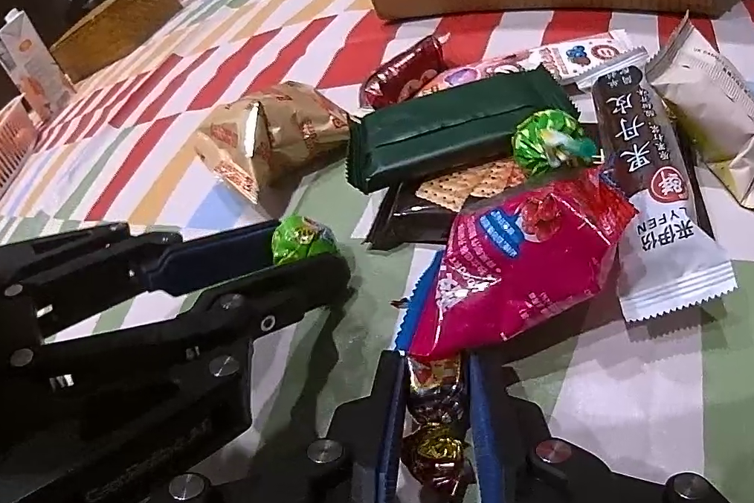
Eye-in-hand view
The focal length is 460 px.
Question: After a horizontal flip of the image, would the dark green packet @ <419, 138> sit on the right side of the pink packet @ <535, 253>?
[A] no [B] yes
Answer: B

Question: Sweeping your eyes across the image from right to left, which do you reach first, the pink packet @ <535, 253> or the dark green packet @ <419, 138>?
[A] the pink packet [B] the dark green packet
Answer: A

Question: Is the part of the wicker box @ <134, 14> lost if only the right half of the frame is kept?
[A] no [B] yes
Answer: B

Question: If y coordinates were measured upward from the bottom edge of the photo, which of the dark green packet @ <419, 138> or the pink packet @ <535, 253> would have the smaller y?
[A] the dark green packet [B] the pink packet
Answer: B

